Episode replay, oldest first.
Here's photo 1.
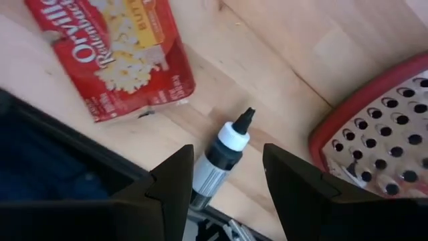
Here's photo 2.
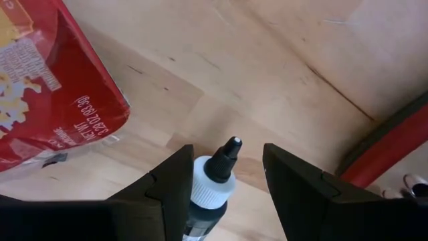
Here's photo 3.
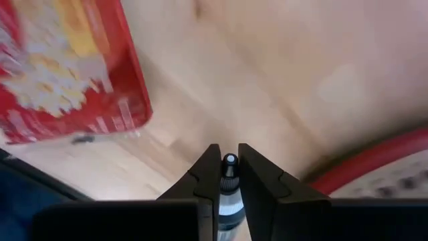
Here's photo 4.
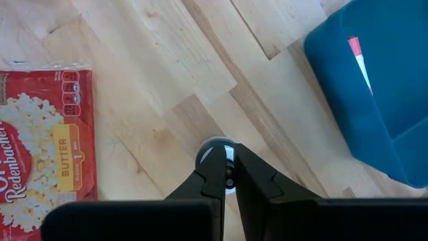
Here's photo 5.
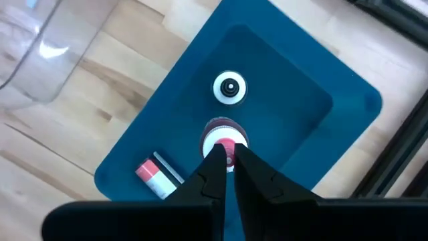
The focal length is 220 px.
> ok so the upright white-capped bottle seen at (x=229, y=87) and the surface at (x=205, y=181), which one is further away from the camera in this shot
upright white-capped bottle seen at (x=229, y=87)
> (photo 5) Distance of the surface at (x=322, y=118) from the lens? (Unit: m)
0.273
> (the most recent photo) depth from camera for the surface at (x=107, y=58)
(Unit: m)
0.277
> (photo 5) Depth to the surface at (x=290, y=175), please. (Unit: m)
0.267
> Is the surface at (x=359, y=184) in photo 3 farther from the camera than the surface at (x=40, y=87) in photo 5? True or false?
False
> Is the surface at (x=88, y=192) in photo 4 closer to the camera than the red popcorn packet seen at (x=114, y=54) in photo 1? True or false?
False
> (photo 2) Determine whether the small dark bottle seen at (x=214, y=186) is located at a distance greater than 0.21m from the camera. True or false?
False
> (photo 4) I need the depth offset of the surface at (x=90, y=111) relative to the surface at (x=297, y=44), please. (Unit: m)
-0.040
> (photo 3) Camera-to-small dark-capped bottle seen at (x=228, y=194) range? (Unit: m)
0.102
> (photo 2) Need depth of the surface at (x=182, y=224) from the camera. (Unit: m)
0.084
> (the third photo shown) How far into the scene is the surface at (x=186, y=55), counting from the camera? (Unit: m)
0.128
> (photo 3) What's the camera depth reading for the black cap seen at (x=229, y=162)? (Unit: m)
0.099
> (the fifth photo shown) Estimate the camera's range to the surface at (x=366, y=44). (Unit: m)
0.261
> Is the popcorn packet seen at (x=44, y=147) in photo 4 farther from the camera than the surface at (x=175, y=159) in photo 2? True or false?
True
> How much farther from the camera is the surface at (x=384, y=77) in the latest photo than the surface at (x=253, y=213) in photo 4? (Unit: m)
0.193
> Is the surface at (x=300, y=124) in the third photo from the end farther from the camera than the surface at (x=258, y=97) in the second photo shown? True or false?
True
